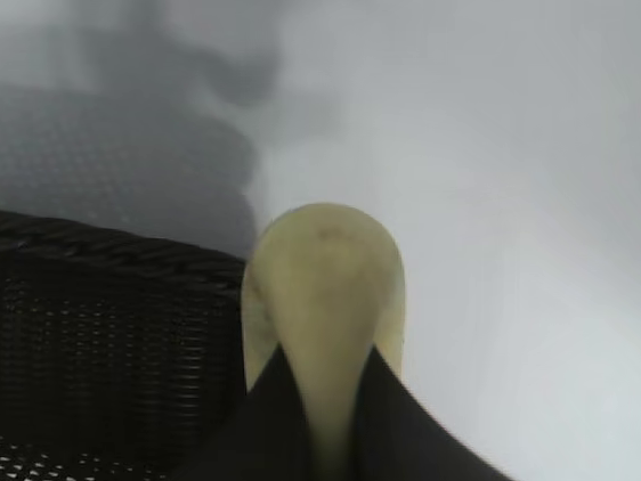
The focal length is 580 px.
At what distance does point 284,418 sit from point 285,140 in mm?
268

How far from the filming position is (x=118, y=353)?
34.3 centimetres

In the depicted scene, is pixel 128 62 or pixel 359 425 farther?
pixel 128 62

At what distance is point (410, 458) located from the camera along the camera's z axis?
2.89 inches

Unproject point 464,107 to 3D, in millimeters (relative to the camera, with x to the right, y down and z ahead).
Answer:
(82, -76, 332)

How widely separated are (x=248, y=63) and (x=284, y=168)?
6.4 centimetres

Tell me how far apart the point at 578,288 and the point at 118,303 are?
262 millimetres

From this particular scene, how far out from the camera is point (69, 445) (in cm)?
34.6

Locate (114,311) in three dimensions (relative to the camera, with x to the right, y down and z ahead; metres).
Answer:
(-0.120, 0.041, 0.342)

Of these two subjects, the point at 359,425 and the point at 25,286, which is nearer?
the point at 359,425

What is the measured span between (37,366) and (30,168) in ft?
0.39

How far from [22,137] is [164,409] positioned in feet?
0.59

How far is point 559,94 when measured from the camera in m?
0.33

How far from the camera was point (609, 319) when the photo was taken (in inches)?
13.01

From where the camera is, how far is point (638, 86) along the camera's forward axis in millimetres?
325

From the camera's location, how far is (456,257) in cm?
33.5

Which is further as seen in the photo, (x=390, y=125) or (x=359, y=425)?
(x=390, y=125)

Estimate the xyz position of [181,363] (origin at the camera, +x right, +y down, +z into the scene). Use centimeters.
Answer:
(-8.0, 7.0, 34.0)

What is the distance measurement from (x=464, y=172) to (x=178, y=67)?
6.88 inches

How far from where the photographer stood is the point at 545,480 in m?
0.34

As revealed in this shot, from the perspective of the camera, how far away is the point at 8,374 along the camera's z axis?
0.35 metres
